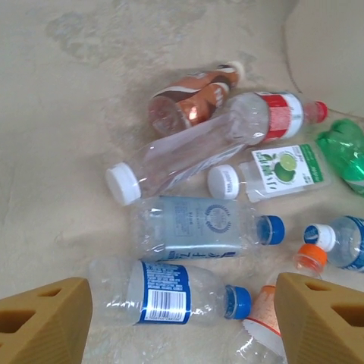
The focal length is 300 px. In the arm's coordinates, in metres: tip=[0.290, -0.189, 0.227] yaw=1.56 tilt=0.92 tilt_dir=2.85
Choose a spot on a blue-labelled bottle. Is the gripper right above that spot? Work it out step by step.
Blue-labelled bottle: at (166, 287)
Going straight down, the gripper lands at: (111, 300)
Error right in the image ~ 0.045 m
Error up in the image ~ 0.010 m
Image right, in the arm's axes = (cos(yaw), sin(yaw)) = (cos(1.56), sin(1.56)) = (0.011, 1.000)
Image up, in the arm's axes = (-sin(yaw), cos(yaw)) = (-1.000, 0.011)
Move = error right * image right + error up * image up = 0.045 * (0.011, 1.000) + 0.010 * (-1.000, 0.011) = (-0.010, 0.045) m
New position = tip + move = (0.290, -0.189) + (-0.010, 0.045) = (0.280, -0.144) m
Distance to move = sqrt((-0.010)**2 + 0.045**2) = 0.046 m
Lined up (within 0.02 m)? 0.046 >= 0.02, so no
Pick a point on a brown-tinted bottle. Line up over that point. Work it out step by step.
Brown-tinted bottle: at (192, 102)
Going straight down, the gripper lands at: (111, 300)
Error right in the image ~ 0.065 m
Error up in the image ~ 0.194 m
Image right, in the arm's axes = (cos(yaw), sin(yaw)) = (cos(1.56), sin(1.56)) = (0.011, 1.000)
Image up, in the arm's axes = (-sin(yaw), cos(yaw)) = (-1.000, 0.011)
Move = error right * image right + error up * image up = 0.065 * (0.011, 1.000) + 0.194 * (-1.000, 0.011) = (-0.193, 0.067) m
New position = tip + move = (0.290, -0.189) + (-0.193, 0.067) = (0.097, -0.122) m
Distance to move = sqrt((-0.193)**2 + 0.067**2) = 0.204 m
Lined up before moving (within 0.02 m)? 0.204 >= 0.02, so no
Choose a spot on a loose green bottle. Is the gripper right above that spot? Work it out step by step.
Loose green bottle: at (359, 161)
Going straight down, the gripper lands at: (111, 300)
Error right in the image ~ 0.313 m
Error up in the image ~ 0.176 m
Image right, in the arm's axes = (cos(yaw), sin(yaw)) = (cos(1.56), sin(1.56)) = (0.011, 1.000)
Image up, in the arm's axes = (-sin(yaw), cos(yaw)) = (-1.000, 0.011)
Move = error right * image right + error up * image up = 0.313 * (0.011, 1.000) + 0.176 * (-1.000, 0.011) = (-0.173, 0.315) m
New position = tip + move = (0.290, -0.189) + (-0.173, 0.315) = (0.117, 0.126) m
Distance to move = sqrt((-0.173)**2 + 0.315**2) = 0.359 m
Lined up (within 0.02 m)? 0.359 >= 0.02, so no
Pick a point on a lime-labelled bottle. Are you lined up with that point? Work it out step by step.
Lime-labelled bottle: at (276, 168)
Going straight down, the gripper lands at: (111, 300)
Error right in the image ~ 0.178 m
Error up in the image ~ 0.146 m
Image right, in the arm's axes = (cos(yaw), sin(yaw)) = (cos(1.56), sin(1.56)) = (0.011, 1.000)
Image up, in the arm's axes = (-sin(yaw), cos(yaw)) = (-1.000, 0.011)
Move = error right * image right + error up * image up = 0.178 * (0.011, 1.000) + 0.146 * (-1.000, 0.011) = (-0.144, 0.180) m
New position = tip + move = (0.290, -0.189) + (-0.144, 0.180) = (0.146, -0.009) m
Distance to move = sqrt((-0.144)**2 + 0.180**2) = 0.231 m
Lined up (within 0.02 m)? 0.231 >= 0.02, so no
